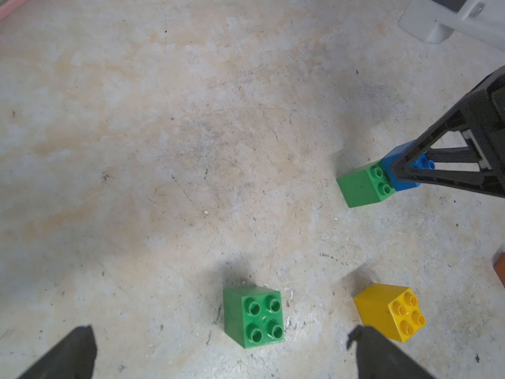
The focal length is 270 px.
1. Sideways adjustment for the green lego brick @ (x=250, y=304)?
right 2.3 cm
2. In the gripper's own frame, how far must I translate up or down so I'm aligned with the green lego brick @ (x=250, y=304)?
down 6.2 cm
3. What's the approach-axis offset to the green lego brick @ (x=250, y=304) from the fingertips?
6.5 cm
